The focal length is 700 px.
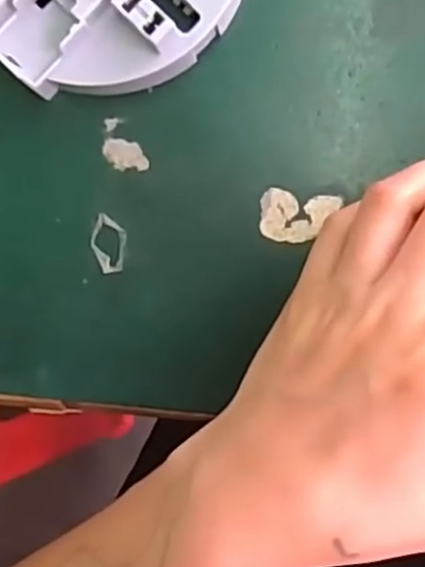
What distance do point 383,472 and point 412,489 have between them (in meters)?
0.012

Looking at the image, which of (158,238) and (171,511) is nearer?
(171,511)

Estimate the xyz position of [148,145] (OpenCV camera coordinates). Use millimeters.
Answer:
(-23, -50, 251)

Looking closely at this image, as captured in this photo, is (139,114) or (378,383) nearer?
(378,383)

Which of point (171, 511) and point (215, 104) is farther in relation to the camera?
point (215, 104)

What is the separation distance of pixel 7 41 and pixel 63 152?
0.134 ft

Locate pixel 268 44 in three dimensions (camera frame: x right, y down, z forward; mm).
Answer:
(20, -85, 247)

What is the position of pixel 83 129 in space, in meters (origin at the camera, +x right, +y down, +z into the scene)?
(-0.046, -0.056, 0.254)

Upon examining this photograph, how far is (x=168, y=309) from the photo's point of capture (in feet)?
0.828

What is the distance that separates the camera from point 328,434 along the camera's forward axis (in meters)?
0.200

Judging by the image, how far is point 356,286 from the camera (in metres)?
0.214

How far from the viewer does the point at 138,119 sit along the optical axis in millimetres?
252

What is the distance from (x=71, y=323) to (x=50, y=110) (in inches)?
3.03

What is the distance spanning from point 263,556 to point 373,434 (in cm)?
5.0

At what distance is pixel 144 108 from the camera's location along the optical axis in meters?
0.251

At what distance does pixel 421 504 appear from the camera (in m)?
0.201

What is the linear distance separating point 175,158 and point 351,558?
144 mm

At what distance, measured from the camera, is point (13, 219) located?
0.258 m

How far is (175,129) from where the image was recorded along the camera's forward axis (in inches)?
9.82

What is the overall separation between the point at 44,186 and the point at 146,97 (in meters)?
0.049

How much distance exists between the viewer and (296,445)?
0.203 metres

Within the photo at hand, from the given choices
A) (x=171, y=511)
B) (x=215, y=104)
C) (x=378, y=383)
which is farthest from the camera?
(x=215, y=104)

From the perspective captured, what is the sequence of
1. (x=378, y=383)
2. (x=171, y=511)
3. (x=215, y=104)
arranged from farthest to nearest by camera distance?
1. (x=215, y=104)
2. (x=171, y=511)
3. (x=378, y=383)
